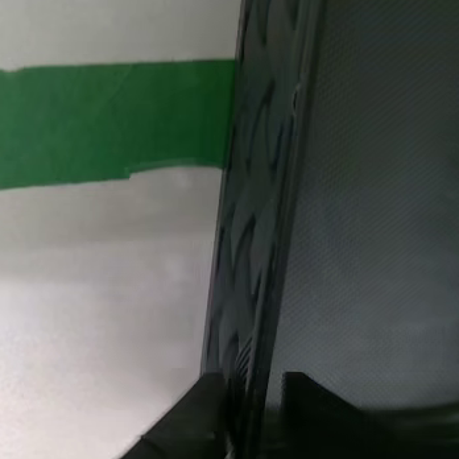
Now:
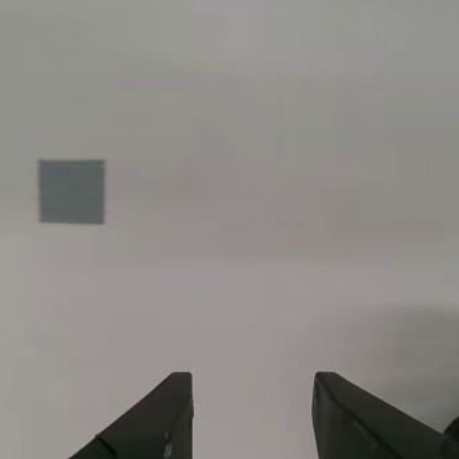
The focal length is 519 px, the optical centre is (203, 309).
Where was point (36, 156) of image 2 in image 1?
out of view
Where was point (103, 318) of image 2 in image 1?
out of view
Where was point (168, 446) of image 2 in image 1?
on the gripper
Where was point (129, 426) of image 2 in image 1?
on the gripper
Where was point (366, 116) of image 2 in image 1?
out of view
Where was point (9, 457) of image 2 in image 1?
out of view
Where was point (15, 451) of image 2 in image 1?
out of view
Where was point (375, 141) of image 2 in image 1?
out of view
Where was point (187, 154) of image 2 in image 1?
out of view
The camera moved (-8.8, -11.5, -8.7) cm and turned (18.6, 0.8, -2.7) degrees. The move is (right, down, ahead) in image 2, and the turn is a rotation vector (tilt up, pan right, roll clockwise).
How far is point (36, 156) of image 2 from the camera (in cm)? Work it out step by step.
In image 1: out of view, so can't triangulate
Depth: about 19.5 cm
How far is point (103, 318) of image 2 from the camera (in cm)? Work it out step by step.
In image 1: out of view, so can't triangulate
Depth: about 20.3 cm
